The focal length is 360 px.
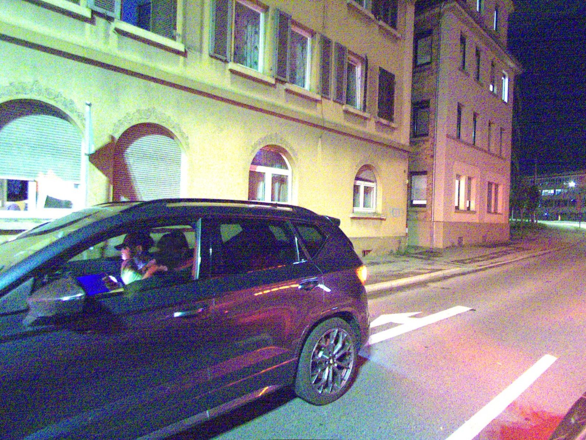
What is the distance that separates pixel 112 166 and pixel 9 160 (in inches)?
57.9

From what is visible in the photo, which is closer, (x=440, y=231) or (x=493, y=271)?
(x=493, y=271)

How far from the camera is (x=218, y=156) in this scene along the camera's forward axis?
7965mm

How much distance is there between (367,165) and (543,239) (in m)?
16.3

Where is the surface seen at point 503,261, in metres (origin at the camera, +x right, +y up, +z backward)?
(7.11, -1.34, -12.12)

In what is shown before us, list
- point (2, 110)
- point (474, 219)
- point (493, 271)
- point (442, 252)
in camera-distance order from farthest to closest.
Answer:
1. point (474, 219)
2. point (442, 252)
3. point (493, 271)
4. point (2, 110)

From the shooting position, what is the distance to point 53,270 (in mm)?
2990

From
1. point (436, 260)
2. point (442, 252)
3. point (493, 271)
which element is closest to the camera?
point (493, 271)

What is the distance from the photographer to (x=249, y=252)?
3679mm

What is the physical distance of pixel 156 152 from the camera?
7272 millimetres

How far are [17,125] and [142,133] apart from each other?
1917 millimetres

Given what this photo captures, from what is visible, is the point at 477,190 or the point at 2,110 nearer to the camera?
the point at 2,110

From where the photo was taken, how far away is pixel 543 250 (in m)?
15.1

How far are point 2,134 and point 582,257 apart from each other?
57.9ft

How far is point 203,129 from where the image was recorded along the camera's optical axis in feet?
25.3

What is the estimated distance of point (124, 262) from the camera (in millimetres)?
3056

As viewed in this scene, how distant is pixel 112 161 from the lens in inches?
262

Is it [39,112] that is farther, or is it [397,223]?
[397,223]

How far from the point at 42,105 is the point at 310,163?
19.8 feet

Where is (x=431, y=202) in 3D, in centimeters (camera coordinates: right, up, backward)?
(611, 74, -1591)

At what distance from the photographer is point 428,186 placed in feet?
52.8

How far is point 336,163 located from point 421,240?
758cm

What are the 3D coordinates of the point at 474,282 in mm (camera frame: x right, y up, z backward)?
(4198, -1387, -8306)
